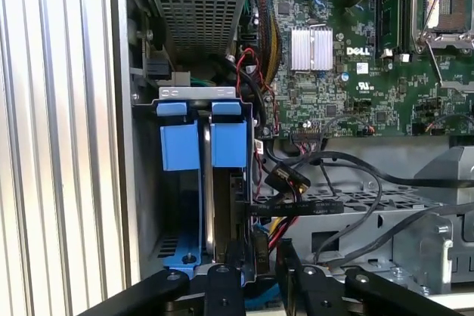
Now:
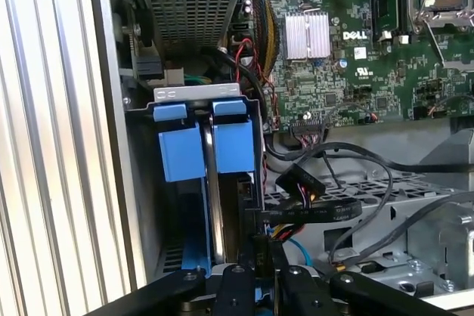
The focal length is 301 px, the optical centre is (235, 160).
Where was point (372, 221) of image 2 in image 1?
[359, 227]
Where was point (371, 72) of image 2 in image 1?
[372, 87]
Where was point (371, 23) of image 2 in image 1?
[374, 40]
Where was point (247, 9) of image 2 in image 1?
[256, 21]
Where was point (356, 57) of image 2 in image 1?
[358, 72]
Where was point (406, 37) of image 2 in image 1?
[407, 56]
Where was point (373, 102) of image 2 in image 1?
[372, 116]
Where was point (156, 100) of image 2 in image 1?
[160, 98]
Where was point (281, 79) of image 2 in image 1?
[284, 88]
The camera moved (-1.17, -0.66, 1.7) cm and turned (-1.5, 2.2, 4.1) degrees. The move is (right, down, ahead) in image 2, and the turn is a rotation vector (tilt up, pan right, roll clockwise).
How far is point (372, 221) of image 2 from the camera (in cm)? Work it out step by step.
Match in image 1: (359, 227)
Lens distortion: small
With the camera's turn undone = (359, 227) rotated by (1.5, -2.2, -4.1) degrees = (349, 209)
Shift in x = 349 - 372 = -23 px
Pixels from centre = 349 - 235 = 114 px
Depth = (focal length * move right - pixels from centre * move ahead) / shift = (301 * (-1.17) - 114 * 1.7) / (-23) = (-352.17 - 193.8) / (-23) = -545.97 / (-23) = 23.7 cm
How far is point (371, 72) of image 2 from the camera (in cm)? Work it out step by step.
Match in image 1: (372, 87)
Lens distortion: small
With the camera's turn undone = (372, 87) rotated by (1.5, -2.2, -4.1) degrees = (353, 71)
Shift in x = 353 - 371 = -18 px
Pixels from centre = 353 - 235 = 118 px
Depth = (focal length * move right - pixels from centre * move ahead) / shift = (301 * (-1.17) - 118 * 1.7) / (-18) = (-352.17 - 200.6) / (-18) = -552.77 / (-18) = 30.7 cm
